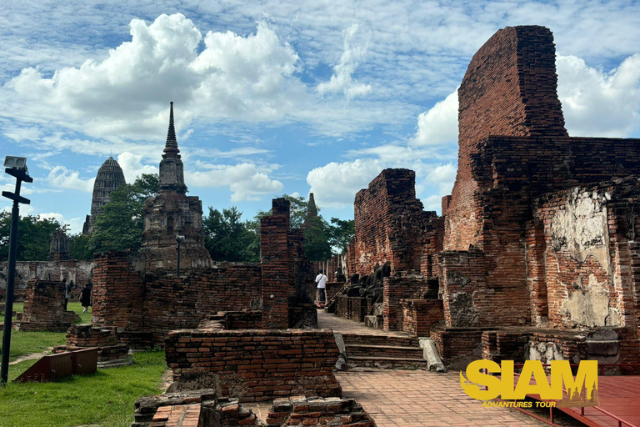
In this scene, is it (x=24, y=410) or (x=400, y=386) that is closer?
(x=24, y=410)

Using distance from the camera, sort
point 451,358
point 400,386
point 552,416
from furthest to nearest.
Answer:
point 451,358 → point 400,386 → point 552,416

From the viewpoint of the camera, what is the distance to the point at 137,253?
11617mm

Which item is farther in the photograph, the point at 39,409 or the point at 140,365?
the point at 140,365

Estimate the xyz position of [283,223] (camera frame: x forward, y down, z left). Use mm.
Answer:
(10898, 216, 751)

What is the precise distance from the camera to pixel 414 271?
1435cm

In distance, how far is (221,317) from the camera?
940cm

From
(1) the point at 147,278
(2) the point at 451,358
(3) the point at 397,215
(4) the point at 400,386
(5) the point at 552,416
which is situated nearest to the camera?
(5) the point at 552,416

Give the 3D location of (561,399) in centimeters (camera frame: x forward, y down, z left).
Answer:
(598, 212, -274)

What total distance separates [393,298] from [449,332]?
284 centimetres

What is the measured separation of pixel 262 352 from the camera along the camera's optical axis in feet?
21.5

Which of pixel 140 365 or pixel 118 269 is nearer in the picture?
pixel 140 365

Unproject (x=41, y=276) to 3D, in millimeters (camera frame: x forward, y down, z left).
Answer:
(33906, 4054, 17959)

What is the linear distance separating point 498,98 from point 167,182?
104 ft

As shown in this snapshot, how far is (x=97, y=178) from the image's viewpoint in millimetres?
69125

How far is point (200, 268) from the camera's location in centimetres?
1195

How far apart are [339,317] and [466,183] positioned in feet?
21.9

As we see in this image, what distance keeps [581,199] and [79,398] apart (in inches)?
313

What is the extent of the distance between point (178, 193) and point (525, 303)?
33729 millimetres

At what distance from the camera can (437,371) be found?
9.60 meters

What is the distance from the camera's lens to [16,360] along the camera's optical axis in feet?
32.0

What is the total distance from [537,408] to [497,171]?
5047 millimetres

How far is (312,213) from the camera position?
1921 inches
